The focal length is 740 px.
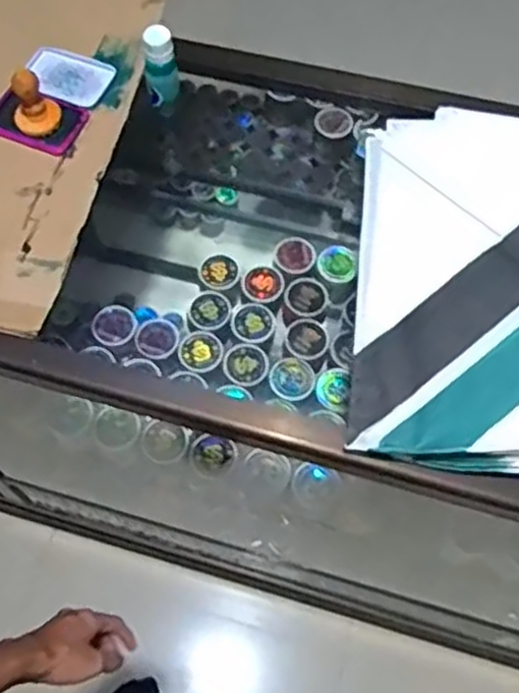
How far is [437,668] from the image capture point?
1.996 m

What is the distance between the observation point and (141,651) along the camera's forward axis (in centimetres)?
197.7

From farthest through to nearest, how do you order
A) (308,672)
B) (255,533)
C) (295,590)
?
1. (308,672)
2. (295,590)
3. (255,533)

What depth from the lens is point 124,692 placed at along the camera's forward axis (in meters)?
1.386

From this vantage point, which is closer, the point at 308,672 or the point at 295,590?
the point at 295,590

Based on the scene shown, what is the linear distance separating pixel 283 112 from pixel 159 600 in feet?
4.409

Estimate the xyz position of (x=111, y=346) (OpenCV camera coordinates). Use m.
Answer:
(-0.188, 0.000, 0.940)

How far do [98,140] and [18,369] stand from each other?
0.267 metres

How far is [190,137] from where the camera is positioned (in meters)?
1.380

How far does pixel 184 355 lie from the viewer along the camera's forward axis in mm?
930

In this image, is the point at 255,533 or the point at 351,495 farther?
the point at 255,533

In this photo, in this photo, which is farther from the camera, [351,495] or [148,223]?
[148,223]

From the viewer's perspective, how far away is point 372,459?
0.644 meters

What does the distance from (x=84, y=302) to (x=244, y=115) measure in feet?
1.813

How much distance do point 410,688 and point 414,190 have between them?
59.33 inches

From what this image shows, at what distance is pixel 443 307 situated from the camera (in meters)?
0.679

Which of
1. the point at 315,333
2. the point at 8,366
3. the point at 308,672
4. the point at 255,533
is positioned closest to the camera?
the point at 8,366

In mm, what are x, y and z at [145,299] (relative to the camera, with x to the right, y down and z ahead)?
(-206, -85, 1327)

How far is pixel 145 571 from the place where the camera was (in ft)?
6.462

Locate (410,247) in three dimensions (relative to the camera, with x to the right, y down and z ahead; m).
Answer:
(0.211, -0.139, 1.039)

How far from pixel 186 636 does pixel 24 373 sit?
1.517 m

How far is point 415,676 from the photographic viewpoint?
6.642 feet

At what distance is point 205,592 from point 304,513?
1.239 meters
